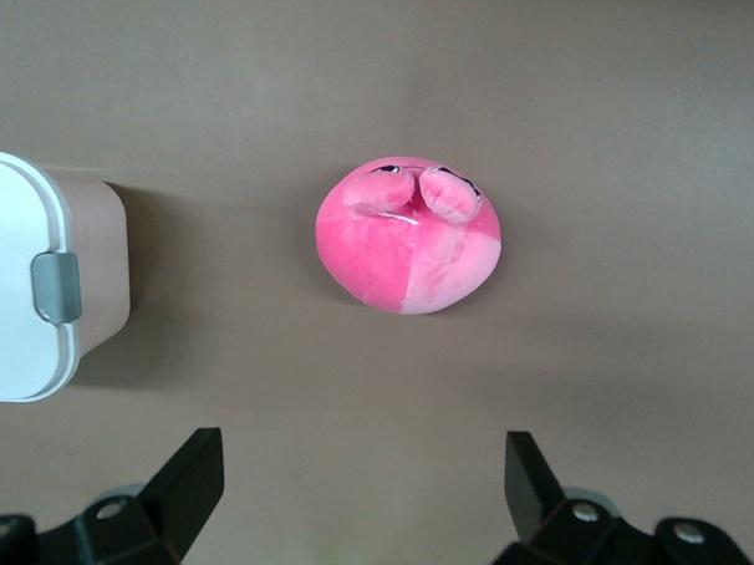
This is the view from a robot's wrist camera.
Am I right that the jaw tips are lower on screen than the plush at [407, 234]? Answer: yes
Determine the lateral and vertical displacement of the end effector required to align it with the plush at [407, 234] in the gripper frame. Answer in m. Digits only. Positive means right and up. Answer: [+0.019, +0.058]
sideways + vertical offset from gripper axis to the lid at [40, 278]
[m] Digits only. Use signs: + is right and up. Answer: [-0.312, +0.020]
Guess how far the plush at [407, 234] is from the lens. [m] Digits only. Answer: 0.429
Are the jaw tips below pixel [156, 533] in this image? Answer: no
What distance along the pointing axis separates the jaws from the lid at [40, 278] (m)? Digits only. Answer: 0.272
